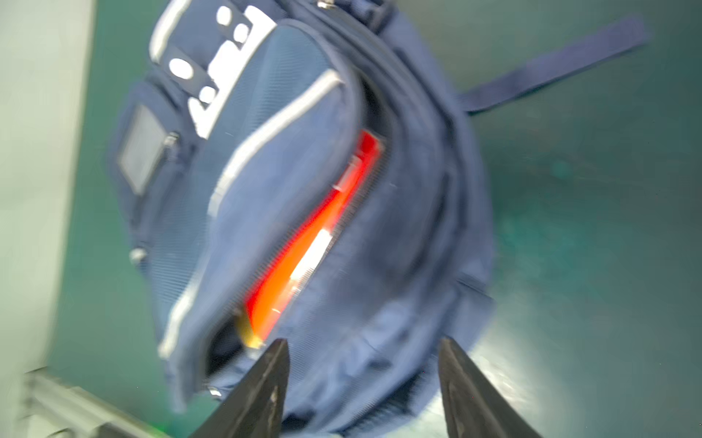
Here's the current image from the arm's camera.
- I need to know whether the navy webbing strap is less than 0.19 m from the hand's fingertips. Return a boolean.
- False
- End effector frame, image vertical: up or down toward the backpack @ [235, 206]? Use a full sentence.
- For the jaws to point directly at the backpack, the camera frame direction is up.
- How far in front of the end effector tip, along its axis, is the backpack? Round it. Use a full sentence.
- Moving straight along its axis, the tool tip reaches the level of the backpack after 0.07 m.
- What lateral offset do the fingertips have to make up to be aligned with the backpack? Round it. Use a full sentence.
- The horizontal offset in the image from the tool tip to the backpack is 0.07 m left.
